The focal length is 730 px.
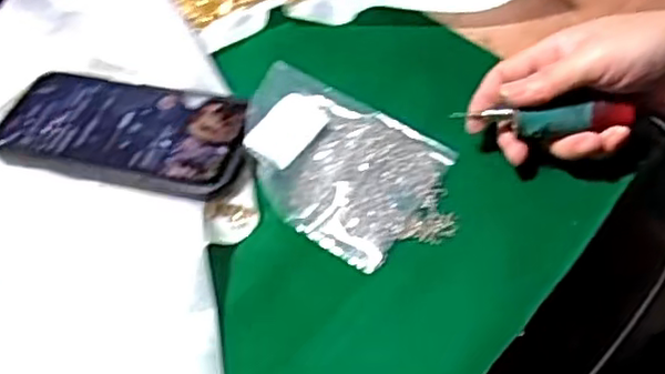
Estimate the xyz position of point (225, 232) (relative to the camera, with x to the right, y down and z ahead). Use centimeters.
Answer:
(-6.3, 2.7, 43.6)

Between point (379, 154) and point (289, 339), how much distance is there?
126 mm

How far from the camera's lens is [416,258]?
41.7 centimetres

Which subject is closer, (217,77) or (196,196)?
(196,196)

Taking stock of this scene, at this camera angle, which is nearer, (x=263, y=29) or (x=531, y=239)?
(x=531, y=239)

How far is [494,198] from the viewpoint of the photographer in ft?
1.422

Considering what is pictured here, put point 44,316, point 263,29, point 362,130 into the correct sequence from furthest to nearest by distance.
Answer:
point 263,29, point 362,130, point 44,316

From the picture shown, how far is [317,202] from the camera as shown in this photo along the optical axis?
0.438 meters

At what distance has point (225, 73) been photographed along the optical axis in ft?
1.618

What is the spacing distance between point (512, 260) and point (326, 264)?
105 mm

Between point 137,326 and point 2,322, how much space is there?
79 millimetres

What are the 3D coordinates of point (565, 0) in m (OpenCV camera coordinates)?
(0.166, -0.132, 0.513)

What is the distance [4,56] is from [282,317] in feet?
0.911

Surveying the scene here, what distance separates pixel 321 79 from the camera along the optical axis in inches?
18.90

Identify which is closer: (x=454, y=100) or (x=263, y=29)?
(x=454, y=100)

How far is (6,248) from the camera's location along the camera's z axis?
0.441 meters

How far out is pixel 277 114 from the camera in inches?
18.13

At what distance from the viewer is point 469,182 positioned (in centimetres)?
44.1

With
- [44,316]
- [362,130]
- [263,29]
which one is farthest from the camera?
[263,29]

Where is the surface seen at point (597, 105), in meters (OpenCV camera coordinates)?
(0.150, -0.046, 0.411)

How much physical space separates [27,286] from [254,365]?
5.62 inches

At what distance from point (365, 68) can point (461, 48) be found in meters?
0.068

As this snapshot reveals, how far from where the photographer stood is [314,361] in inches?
15.41
